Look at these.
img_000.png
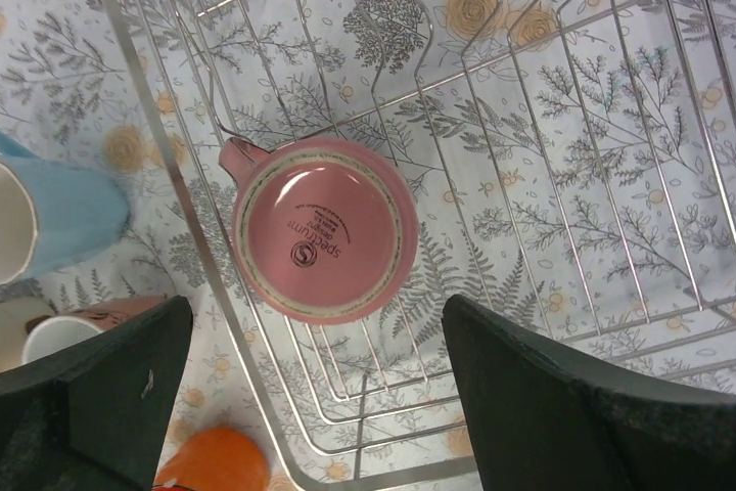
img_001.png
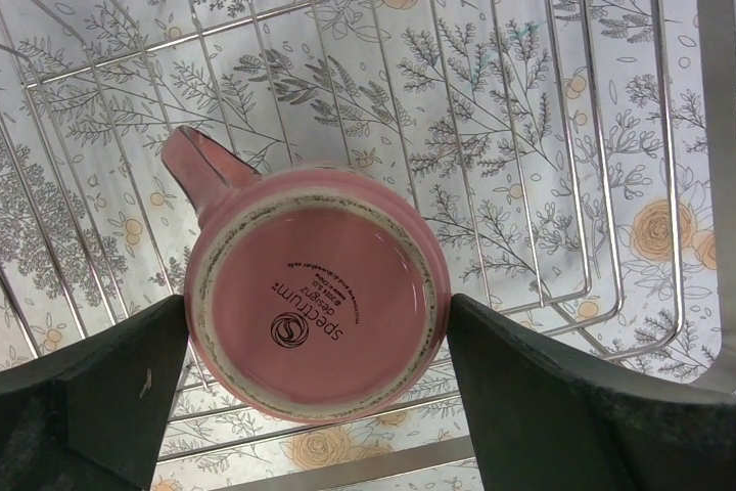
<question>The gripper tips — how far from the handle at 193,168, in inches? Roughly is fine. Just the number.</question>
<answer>3</answer>
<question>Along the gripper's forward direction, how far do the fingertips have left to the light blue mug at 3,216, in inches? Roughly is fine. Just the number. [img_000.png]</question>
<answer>5</answer>
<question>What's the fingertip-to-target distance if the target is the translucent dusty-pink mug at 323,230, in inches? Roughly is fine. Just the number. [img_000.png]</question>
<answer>2</answer>
